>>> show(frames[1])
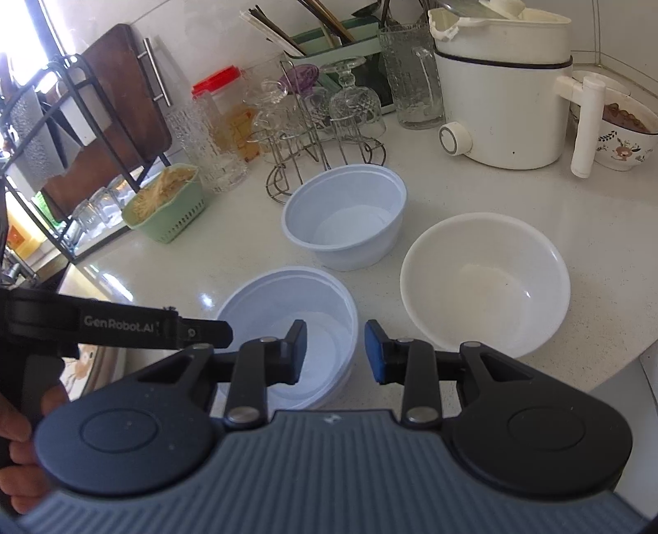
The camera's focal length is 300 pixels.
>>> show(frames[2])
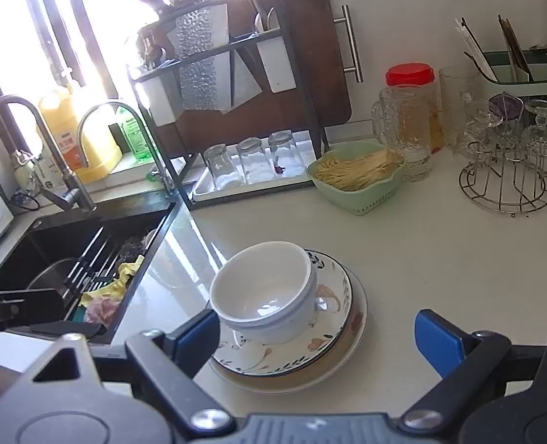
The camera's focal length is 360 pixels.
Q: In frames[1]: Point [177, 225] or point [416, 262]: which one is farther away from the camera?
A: point [177, 225]
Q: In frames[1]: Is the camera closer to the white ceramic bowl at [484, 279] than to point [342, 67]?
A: yes
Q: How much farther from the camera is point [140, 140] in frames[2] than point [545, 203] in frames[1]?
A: 0.645 m
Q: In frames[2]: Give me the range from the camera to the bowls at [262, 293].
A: roughly 0.432 m
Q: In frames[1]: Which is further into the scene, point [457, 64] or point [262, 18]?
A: point [262, 18]
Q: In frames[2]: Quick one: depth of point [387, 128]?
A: roughly 0.571 m
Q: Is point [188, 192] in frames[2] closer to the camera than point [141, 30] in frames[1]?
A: no
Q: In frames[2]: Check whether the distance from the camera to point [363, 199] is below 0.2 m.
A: no
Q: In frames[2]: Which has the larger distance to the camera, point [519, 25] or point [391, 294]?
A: point [519, 25]
